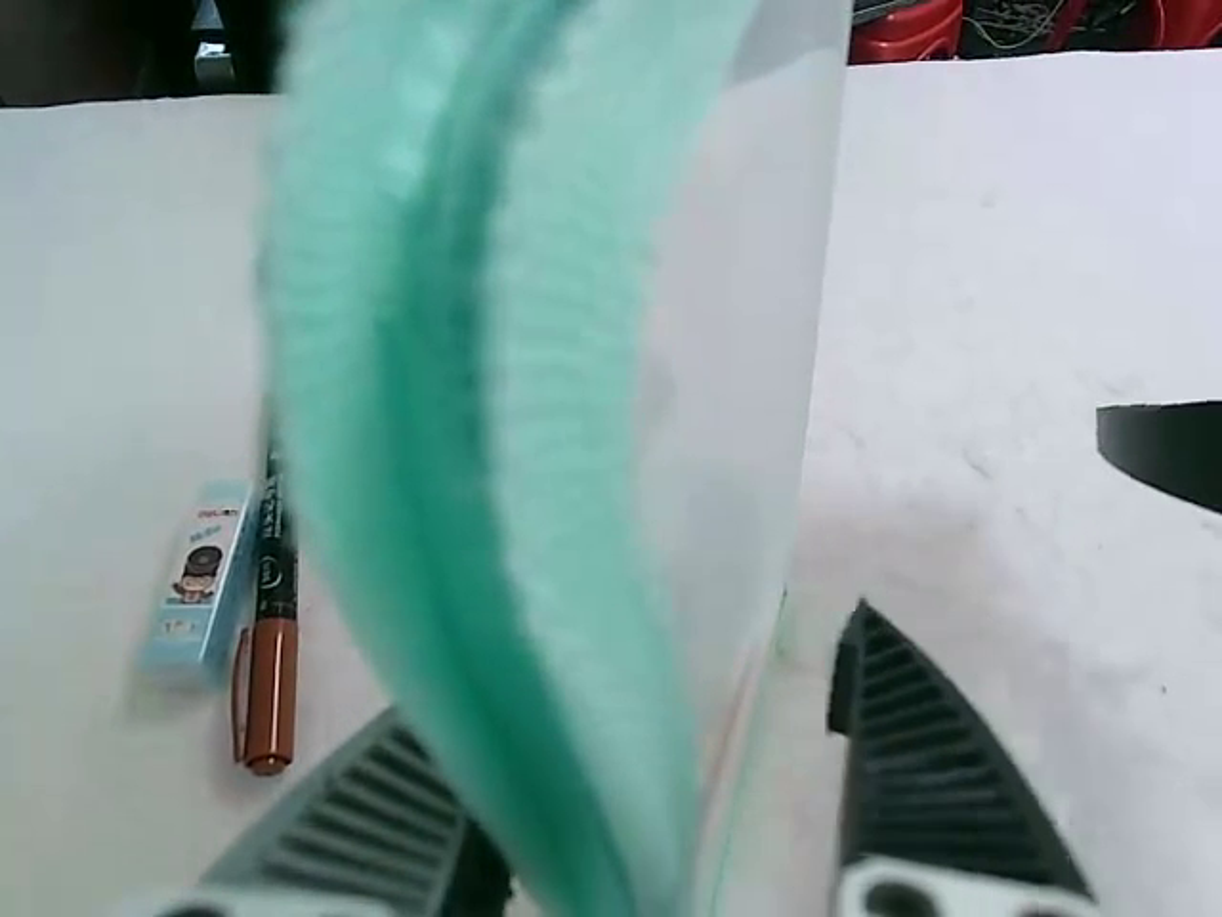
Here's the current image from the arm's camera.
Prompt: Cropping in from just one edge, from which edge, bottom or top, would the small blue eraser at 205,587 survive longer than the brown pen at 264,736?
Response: Bottom

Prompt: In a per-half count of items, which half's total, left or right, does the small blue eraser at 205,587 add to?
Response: Left

